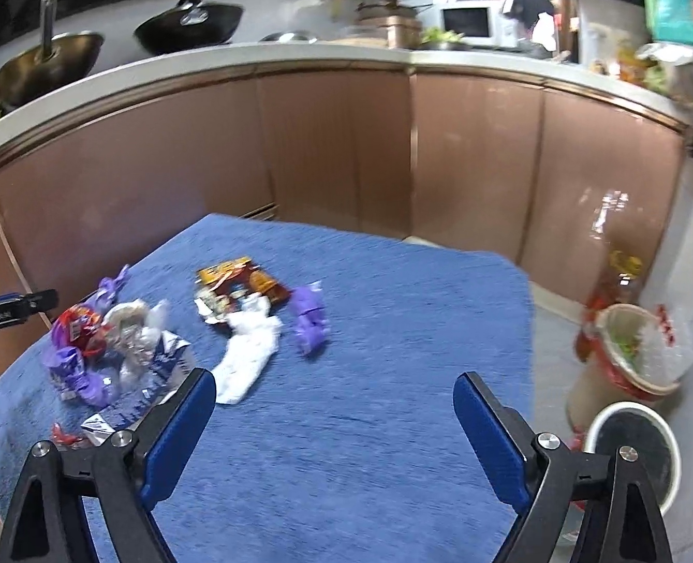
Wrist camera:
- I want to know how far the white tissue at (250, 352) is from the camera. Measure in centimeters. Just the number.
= 27.7
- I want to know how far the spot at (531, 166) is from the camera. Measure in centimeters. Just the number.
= 79.6
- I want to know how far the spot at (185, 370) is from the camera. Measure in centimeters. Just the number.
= 25.2
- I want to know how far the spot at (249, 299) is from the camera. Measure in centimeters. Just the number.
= 31.8
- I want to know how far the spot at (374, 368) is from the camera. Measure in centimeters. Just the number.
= 28.1
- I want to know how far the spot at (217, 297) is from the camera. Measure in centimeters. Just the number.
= 32.5
